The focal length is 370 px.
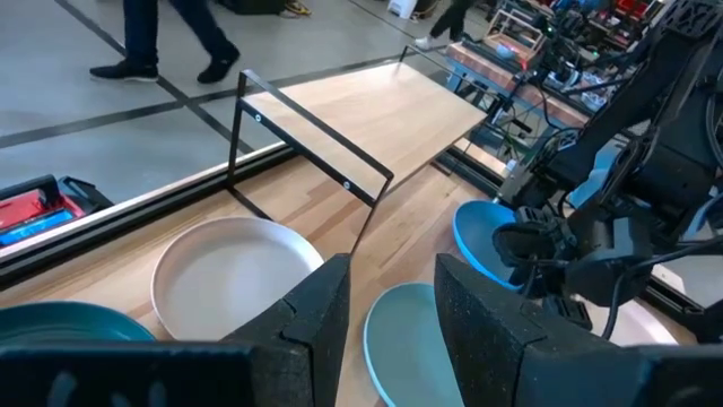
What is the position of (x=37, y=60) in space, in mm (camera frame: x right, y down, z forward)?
(-1775, -794, 1970)

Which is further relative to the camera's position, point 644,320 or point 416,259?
point 644,320

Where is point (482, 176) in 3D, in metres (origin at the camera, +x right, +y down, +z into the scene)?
(0.251, -0.063, 0.773)

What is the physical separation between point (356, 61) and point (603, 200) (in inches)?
140.69

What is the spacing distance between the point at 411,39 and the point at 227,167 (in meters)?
4.709

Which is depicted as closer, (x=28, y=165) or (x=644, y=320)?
(x=644, y=320)

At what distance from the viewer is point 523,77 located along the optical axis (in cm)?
163.5

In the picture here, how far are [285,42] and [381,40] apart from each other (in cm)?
156.3

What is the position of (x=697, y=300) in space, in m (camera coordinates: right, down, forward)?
(0.638, 0.179, 0.692)

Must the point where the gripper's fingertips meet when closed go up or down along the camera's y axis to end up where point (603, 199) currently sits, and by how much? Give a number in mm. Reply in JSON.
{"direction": "up", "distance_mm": 26}

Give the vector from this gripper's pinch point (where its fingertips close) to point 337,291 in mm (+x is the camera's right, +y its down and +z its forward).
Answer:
(-16, -1, -30)

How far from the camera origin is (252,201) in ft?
1.673

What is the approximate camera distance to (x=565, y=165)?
2.092 feet

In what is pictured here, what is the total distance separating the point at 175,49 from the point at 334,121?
2.689m

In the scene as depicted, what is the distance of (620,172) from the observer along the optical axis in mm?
364

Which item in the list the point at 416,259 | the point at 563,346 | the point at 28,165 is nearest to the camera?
the point at 563,346

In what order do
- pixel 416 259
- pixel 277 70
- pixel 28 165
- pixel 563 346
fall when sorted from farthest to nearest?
pixel 277 70 → pixel 28 165 → pixel 416 259 → pixel 563 346

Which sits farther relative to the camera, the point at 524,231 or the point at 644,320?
the point at 644,320

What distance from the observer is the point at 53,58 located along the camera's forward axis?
203.3 centimetres

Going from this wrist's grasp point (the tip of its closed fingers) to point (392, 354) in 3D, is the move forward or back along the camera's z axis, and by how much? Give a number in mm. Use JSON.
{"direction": "forward", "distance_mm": 298}

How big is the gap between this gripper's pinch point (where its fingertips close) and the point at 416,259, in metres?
0.439

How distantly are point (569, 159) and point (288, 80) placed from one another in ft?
8.312

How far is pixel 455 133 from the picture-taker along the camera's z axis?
0.551 m

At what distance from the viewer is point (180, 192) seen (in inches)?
18.04

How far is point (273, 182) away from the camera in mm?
555

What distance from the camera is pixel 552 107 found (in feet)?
5.203

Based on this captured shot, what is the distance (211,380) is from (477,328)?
5.7cm
